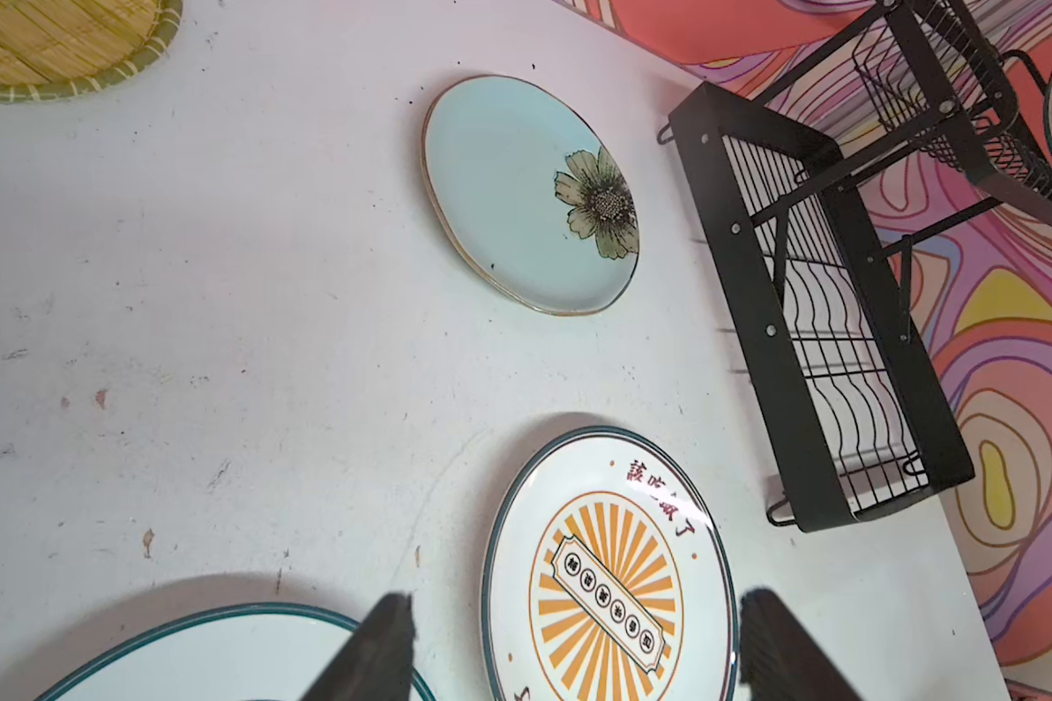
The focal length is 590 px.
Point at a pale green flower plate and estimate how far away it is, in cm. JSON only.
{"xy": [529, 188], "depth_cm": 47.9}
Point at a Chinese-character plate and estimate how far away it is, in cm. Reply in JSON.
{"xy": [605, 603], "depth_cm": 37.2}
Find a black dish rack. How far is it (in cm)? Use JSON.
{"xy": [869, 449], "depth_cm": 61.1}
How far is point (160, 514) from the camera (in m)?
0.258
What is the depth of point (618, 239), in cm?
50.3
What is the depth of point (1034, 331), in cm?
69.9
